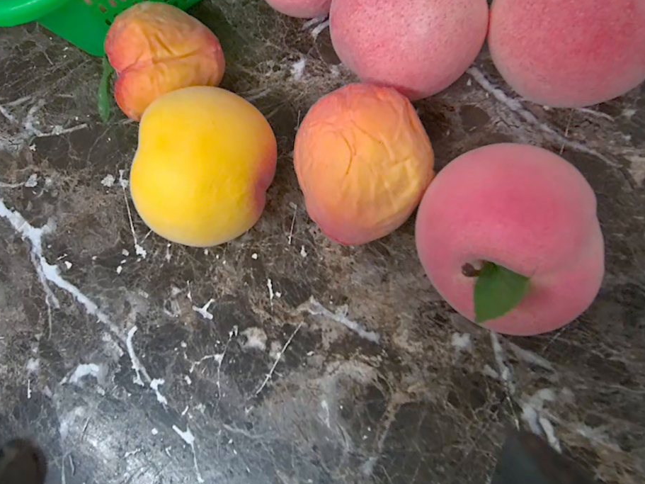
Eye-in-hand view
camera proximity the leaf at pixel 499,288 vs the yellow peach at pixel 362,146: the leaf
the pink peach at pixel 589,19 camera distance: 8 inches
